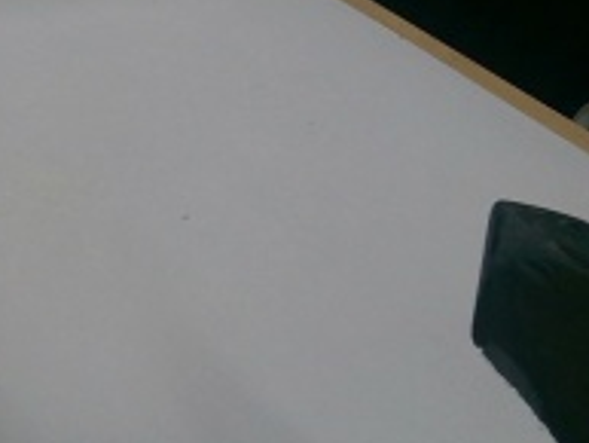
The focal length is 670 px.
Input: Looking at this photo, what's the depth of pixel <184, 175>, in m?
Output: approx. 0.272 meters
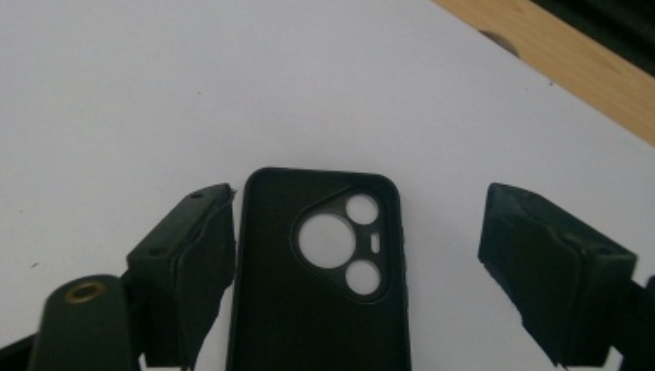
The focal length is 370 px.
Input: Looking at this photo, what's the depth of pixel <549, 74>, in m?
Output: approx. 0.286 meters
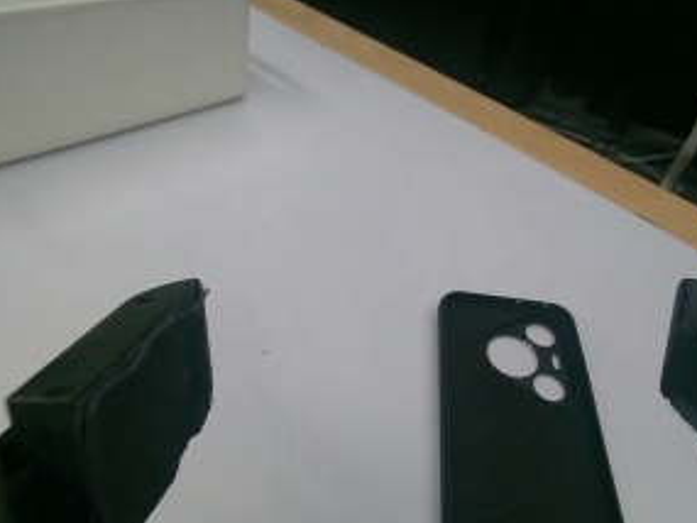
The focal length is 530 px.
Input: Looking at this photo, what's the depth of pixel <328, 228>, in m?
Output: approx. 0.346 meters
